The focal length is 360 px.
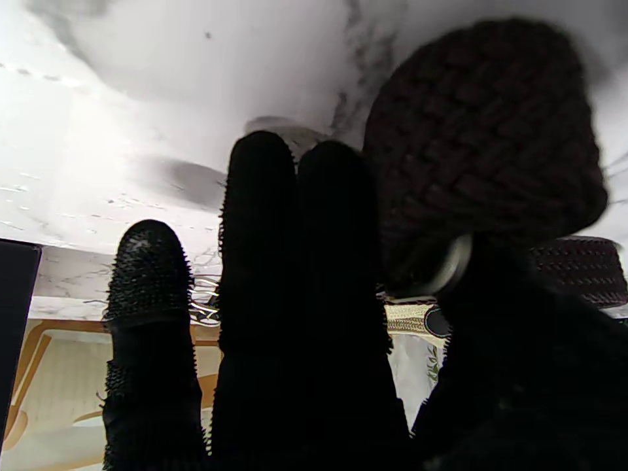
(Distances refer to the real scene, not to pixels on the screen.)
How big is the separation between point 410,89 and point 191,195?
8.7cm

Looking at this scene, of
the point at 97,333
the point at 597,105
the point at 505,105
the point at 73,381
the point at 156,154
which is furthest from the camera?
the point at 97,333

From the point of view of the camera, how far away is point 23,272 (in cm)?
16.6

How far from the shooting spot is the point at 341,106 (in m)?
0.082

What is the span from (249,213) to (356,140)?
1.40 inches

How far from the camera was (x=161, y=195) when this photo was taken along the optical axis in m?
0.127

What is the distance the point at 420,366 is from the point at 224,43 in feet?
4.425

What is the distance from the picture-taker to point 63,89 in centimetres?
7.8

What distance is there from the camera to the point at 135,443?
9.2cm

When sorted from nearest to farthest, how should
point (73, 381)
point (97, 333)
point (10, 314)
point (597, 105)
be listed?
point (597, 105) → point (10, 314) → point (73, 381) → point (97, 333)

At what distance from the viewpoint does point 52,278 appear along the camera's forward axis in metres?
0.236

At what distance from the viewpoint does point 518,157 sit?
0.199 feet

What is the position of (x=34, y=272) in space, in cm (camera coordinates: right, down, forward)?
(-12.6, 1.7, 17.0)

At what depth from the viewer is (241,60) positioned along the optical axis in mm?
71

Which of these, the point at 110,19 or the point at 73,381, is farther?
the point at 73,381

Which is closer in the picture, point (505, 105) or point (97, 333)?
point (505, 105)

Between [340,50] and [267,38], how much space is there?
14 millimetres

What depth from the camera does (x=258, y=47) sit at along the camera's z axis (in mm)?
68

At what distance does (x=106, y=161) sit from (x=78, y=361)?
548 millimetres

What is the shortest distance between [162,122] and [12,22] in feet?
0.101

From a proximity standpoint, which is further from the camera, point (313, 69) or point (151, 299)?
point (151, 299)

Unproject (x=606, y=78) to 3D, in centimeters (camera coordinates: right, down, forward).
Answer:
(6.4, -3.5, 7.4)

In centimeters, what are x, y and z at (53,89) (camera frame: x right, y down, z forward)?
(-5.4, -3.0, 7.8)
